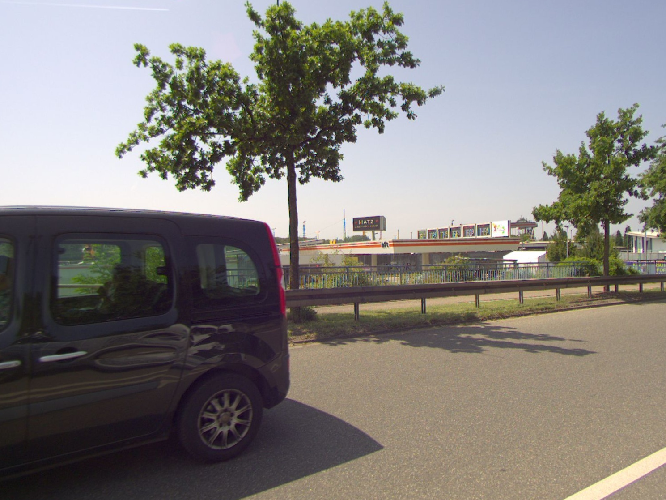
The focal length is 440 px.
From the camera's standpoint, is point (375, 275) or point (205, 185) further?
point (205, 185)

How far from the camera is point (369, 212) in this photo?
127ft

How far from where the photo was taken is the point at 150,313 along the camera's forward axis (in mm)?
3140

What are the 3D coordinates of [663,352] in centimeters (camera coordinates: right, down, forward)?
(515, 154, 679)

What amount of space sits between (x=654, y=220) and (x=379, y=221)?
1948 cm

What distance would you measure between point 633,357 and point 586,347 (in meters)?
0.72

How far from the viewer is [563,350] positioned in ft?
22.4

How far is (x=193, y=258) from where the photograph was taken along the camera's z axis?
348 cm

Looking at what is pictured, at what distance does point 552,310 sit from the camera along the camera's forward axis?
36.7 feet

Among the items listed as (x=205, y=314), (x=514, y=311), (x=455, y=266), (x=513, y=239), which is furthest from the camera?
(x=513, y=239)

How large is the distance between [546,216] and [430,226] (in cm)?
2139

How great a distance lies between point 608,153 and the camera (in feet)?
49.1

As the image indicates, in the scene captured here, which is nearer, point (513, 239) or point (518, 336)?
point (518, 336)

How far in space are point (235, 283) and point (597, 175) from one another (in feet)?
57.0

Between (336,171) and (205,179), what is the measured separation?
9.07ft

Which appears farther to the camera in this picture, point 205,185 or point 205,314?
point 205,185

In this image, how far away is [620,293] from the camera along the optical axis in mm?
14866

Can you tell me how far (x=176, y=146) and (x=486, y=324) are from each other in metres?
7.19

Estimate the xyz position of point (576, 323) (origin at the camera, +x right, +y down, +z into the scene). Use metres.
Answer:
(5.22, 1.51, 9.37)

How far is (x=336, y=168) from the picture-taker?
967 cm

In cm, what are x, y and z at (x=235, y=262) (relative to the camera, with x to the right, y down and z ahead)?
(-74, 9, 334)

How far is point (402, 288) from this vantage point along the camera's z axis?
9.58m

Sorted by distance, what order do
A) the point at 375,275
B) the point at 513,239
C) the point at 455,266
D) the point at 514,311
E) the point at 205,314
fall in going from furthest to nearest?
1. the point at 513,239
2. the point at 455,266
3. the point at 514,311
4. the point at 375,275
5. the point at 205,314
